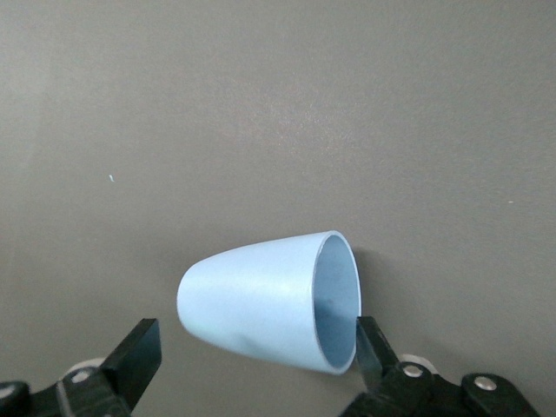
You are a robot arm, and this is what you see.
[INFO] sideways offset of the cup from fingertips: right: 1cm
[INFO] the cup range from camera: 16cm
[INFO] the cup up/down from approach axis (gripper frame): up: 2cm
